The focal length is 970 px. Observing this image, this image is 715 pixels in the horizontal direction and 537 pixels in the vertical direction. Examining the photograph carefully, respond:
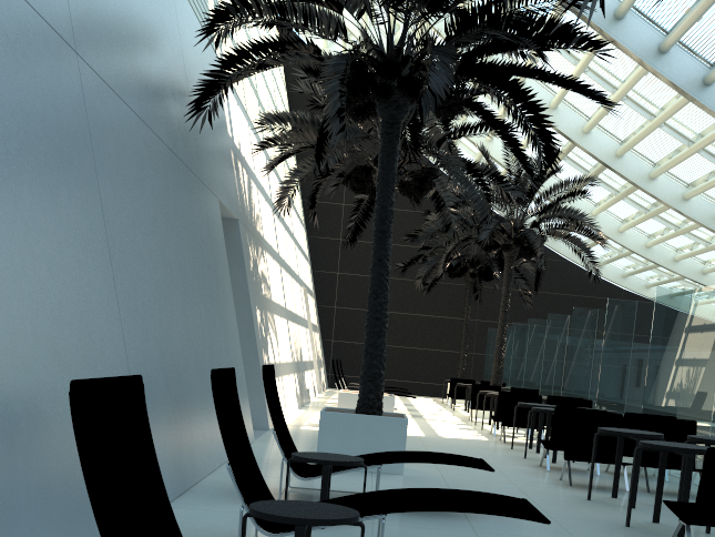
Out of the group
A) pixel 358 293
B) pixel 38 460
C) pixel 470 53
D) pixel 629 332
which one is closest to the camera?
pixel 38 460

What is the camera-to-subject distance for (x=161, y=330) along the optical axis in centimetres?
843

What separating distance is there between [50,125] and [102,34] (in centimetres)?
213

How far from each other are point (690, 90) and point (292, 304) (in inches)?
415

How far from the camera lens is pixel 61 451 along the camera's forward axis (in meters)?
5.29

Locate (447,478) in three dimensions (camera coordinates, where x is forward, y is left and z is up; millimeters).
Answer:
(10760, -1016, -2356)

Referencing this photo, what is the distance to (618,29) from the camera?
58.2ft

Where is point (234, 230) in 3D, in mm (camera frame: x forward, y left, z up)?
(15453, 1887, 551)

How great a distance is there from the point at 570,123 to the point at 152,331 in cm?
1748

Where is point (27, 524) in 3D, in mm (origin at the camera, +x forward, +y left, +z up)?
(4588, 1595, -1218)

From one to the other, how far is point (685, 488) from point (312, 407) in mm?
15056

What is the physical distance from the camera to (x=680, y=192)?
23.6m

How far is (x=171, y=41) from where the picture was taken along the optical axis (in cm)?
1168

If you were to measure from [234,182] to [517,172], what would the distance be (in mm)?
9902

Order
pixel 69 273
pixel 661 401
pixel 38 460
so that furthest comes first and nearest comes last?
pixel 661 401, pixel 69 273, pixel 38 460

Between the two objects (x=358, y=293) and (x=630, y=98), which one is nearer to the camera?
(x=630, y=98)

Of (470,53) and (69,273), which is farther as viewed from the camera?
(470,53)

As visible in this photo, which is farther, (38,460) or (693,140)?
(693,140)

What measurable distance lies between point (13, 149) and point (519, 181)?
19.5 meters

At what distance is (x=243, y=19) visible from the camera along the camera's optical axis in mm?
10462

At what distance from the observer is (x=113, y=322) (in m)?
6.91

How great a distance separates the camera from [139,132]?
8973mm

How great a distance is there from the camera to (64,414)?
5473 millimetres
